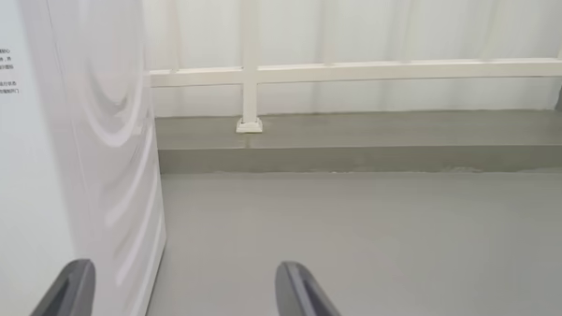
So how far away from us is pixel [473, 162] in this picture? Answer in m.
approximately 1.277 m
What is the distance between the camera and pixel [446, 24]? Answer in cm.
approximately 132.3 cm
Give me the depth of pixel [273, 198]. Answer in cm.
approximately 113.5 cm
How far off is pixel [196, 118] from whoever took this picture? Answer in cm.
approximately 141.7 cm
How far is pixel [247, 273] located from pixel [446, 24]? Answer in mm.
approximately 842 mm
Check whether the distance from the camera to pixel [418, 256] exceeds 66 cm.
yes
